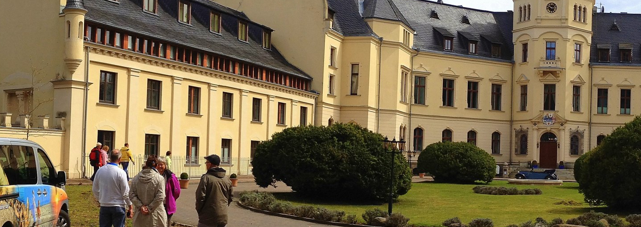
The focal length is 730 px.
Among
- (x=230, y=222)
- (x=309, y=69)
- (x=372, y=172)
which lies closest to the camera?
(x=230, y=222)

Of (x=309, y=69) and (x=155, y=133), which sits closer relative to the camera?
(x=155, y=133)

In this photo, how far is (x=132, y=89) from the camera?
110 feet

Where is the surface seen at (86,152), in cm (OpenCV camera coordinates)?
(-998, 164, 3094)

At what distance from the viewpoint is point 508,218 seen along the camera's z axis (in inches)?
849

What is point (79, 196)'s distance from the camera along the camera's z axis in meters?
21.2

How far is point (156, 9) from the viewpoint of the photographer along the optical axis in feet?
125

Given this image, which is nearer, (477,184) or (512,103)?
(477,184)

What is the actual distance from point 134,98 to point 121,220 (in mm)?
22925

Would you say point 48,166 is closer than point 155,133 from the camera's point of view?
Yes

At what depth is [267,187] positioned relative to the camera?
3008 cm

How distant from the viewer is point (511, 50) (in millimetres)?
65136

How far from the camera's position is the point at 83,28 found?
100ft

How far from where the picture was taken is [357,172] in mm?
24007

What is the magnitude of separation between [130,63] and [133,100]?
1730 millimetres

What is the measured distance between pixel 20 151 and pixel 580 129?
57478 millimetres

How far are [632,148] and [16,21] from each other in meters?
25.7

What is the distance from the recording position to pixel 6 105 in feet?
105

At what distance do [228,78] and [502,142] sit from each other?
31625mm

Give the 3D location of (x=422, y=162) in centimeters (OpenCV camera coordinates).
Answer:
(584, 283, 4231)

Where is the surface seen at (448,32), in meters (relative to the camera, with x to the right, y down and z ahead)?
(10.96, -6.94, 62.82)

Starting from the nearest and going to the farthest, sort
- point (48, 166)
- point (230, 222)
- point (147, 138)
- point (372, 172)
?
point (48, 166), point (230, 222), point (372, 172), point (147, 138)

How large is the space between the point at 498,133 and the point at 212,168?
181 feet
